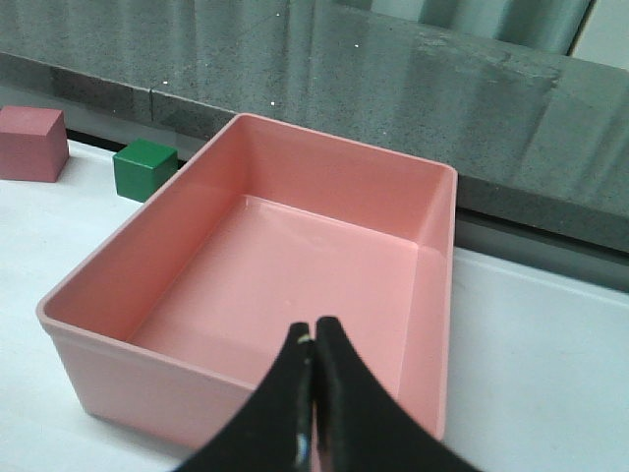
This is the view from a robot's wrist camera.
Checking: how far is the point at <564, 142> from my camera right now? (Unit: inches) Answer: ~24.4in
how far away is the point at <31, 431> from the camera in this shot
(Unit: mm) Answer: ~323mm
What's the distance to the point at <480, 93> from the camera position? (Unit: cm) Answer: ~72.2cm
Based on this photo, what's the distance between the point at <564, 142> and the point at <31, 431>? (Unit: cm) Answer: ~63.5cm
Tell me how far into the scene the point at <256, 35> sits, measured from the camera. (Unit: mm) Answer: ~775mm
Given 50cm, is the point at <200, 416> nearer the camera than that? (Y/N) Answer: Y
